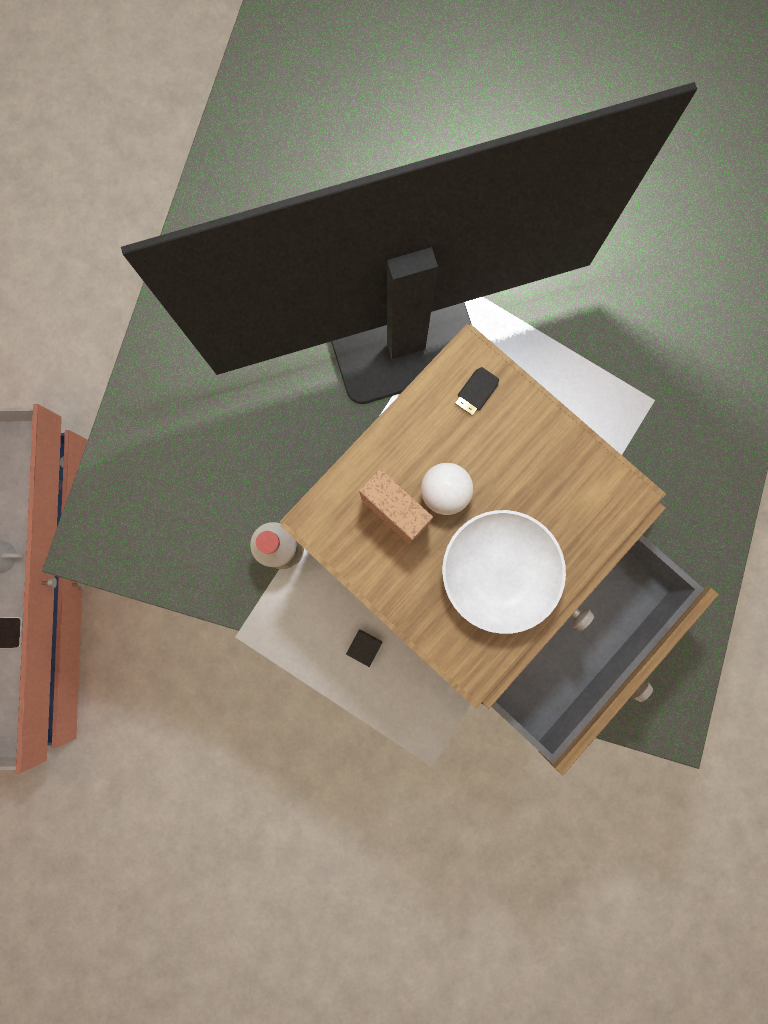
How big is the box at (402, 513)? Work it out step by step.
Real size ≈ 7.1 cm
Edges: (368, 482), (422, 531)
Size in the image = √((422 − 368)² + (531 − 482)²) = 73 px
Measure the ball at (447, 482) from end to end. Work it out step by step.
Real size ≈ 5.2 cm
Edges: (447, 463), (447, 514)
Size in the image = 514 − 463 = 51 px
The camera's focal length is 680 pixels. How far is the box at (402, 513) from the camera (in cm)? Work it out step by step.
Distance = focal length × real size / size in the image = 680 × 7.1 / 73 = 66.1 cm
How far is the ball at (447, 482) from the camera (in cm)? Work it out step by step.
Distance = focal length × real size / size in the image = 680 × 5.2 / 51 = 69.3 cm
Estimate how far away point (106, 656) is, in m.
1.903
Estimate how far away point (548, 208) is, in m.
0.794
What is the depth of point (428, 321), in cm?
95.3
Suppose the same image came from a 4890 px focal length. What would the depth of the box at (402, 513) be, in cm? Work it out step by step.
Distance = focal length × real size / size in the image = 4890 × 7.1 / 73 = 475.6 cm
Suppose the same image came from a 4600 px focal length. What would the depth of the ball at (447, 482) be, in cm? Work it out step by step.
Distance = focal length × real size / size in the image = 4600 × 5.2 / 51 = 469.0 cm
